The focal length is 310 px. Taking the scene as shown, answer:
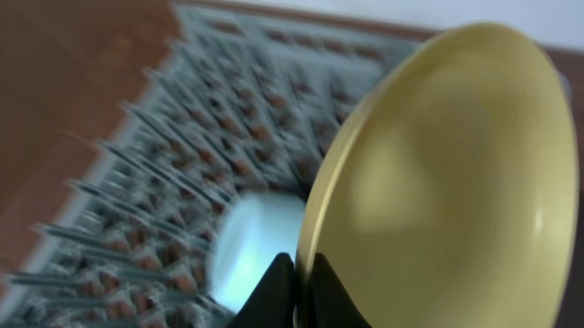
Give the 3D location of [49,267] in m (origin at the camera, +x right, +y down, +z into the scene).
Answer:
(-0.299, 0.128, 0.379)

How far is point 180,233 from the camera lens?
37.5 centimetres

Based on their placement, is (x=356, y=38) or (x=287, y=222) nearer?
(x=287, y=222)

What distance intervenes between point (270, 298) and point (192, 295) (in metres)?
0.313

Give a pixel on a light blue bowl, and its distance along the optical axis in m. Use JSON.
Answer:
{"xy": [256, 247], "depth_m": 0.235}

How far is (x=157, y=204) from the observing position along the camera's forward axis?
1.304 ft

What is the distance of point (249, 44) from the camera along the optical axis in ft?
1.386

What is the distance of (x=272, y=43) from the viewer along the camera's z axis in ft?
1.319

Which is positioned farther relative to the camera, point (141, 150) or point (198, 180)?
point (141, 150)

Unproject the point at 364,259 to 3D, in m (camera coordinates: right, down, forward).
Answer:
(0.026, 0.035, 0.112)

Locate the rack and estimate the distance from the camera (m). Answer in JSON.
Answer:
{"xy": [124, 171], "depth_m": 0.431}

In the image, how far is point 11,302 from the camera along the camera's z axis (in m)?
0.360

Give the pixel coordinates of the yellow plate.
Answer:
(445, 181)

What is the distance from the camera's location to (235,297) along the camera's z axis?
239 millimetres

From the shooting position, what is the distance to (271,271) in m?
0.080

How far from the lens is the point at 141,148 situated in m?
0.444

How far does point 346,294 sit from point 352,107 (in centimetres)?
36.0

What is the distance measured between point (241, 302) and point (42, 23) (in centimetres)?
51.2

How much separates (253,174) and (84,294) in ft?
0.787

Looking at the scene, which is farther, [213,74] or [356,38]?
[213,74]
